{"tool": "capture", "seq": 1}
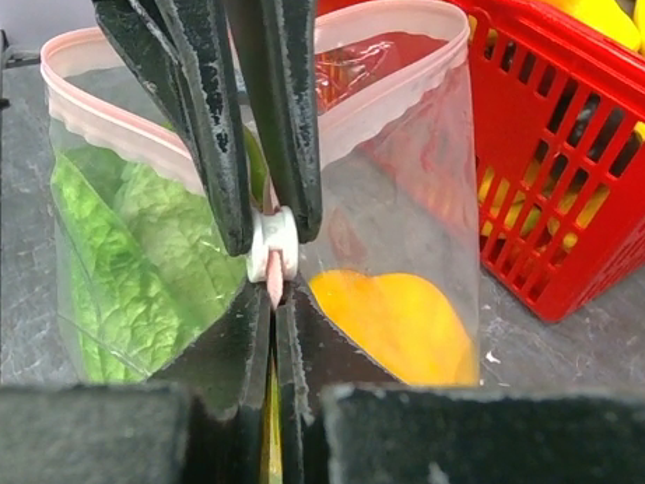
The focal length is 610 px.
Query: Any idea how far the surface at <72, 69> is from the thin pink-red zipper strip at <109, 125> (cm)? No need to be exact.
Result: 4 cm.
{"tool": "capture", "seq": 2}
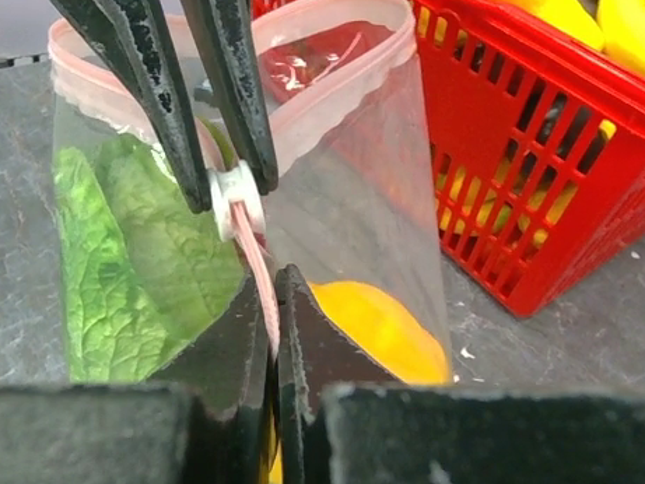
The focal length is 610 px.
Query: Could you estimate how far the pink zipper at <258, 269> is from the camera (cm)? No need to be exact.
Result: 12 cm.
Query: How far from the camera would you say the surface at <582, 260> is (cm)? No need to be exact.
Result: 44 cm.
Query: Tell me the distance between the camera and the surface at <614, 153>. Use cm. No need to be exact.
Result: 34 cm.
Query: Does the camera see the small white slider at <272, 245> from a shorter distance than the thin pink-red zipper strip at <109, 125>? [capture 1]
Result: Yes.
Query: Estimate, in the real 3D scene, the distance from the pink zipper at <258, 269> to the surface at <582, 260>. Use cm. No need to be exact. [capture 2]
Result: 38 cm.
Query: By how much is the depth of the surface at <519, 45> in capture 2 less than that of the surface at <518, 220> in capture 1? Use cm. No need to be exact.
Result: 10 cm.
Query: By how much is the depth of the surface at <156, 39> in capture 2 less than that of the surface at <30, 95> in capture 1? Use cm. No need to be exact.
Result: 53 cm.
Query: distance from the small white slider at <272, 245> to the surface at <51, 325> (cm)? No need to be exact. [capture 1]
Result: 39 cm.
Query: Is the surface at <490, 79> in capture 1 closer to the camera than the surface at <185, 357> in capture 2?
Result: No.
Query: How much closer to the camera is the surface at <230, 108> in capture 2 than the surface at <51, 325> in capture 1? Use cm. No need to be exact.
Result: 34 cm.
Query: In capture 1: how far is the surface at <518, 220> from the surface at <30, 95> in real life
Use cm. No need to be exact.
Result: 52 cm.
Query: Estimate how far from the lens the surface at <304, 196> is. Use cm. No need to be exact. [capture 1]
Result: 12 cm.
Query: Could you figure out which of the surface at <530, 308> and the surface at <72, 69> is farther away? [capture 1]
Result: The surface at <530, 308>.
